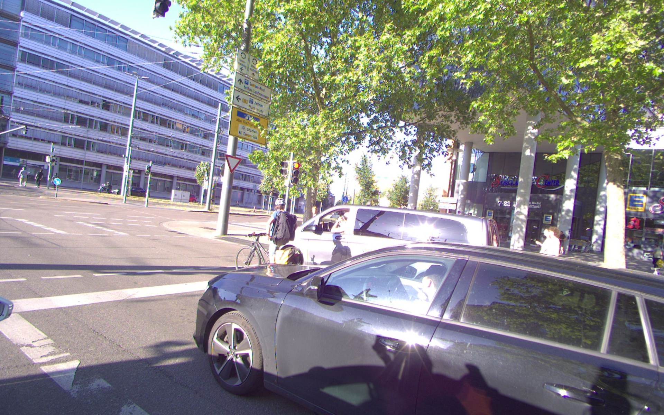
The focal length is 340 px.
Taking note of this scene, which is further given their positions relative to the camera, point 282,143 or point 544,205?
point 544,205

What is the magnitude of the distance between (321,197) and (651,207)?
36.1 metres

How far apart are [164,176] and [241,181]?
58.6 feet

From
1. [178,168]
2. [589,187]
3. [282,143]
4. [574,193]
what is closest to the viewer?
[282,143]

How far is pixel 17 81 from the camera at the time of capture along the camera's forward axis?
4580 centimetres

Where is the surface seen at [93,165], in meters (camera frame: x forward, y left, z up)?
(54.11, 38.07, 7.88)

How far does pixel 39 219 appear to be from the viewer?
41.1 feet

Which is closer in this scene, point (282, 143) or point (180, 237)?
point (180, 237)

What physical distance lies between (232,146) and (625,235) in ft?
237

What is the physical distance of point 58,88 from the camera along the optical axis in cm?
4889

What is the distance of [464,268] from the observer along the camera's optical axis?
209 cm

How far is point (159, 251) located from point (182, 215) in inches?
640

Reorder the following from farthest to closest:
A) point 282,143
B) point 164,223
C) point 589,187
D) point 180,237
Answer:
point 589,187 → point 164,223 → point 282,143 → point 180,237

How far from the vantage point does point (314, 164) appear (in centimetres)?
1732

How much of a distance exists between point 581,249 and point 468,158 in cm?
1364

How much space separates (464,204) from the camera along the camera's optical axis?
35049 millimetres

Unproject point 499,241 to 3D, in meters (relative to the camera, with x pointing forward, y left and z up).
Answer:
(6.94, -3.39, -0.48)

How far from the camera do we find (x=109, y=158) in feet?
179

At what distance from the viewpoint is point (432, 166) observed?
21.5 metres

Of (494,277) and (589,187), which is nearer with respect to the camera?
(494,277)

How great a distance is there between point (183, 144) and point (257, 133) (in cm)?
5628

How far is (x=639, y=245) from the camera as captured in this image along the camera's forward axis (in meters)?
31.6

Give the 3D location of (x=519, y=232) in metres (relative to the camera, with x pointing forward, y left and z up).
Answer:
(22.84, -12.43, -1.03)
